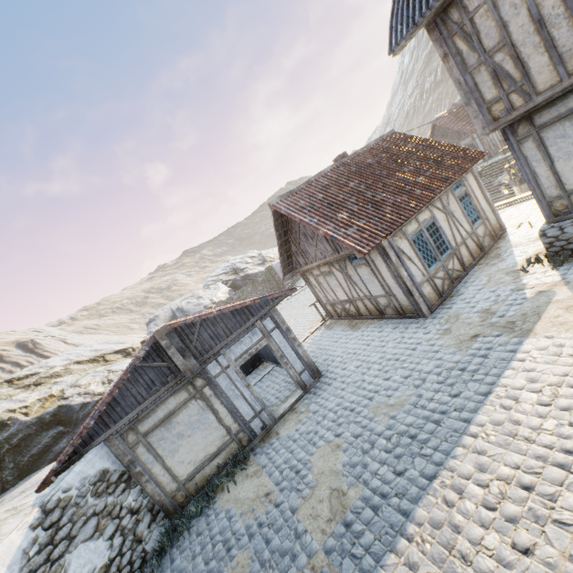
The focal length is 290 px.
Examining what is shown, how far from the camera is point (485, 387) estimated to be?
19.2 feet

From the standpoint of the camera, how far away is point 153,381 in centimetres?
804

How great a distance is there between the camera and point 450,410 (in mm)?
5831

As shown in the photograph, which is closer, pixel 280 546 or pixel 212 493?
pixel 280 546

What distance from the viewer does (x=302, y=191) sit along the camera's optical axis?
11.2 metres

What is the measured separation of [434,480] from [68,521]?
7448 millimetres

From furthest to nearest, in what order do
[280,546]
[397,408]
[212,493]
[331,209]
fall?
[331,209] → [212,493] → [397,408] → [280,546]

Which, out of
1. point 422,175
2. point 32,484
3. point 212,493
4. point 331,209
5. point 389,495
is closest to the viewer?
point 389,495

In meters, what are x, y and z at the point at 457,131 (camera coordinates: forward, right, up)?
(28.14, 16.45, 14.95)

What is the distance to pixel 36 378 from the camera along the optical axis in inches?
743

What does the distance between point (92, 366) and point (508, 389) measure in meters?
24.0

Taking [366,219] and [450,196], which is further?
[450,196]

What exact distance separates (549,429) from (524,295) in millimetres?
4247

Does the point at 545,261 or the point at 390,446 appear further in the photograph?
the point at 545,261

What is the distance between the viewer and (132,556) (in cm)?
681

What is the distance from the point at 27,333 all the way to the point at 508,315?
67557mm

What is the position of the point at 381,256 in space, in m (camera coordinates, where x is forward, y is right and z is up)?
(9.35, 3.04, 0.96)

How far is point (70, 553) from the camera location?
6018 millimetres

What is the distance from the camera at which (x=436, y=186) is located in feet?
34.0

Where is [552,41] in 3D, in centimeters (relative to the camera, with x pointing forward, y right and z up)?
(567, 515, 475)

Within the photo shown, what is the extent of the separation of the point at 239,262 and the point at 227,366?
32292 mm

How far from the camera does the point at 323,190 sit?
11.1 meters

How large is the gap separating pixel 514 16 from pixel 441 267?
6294mm
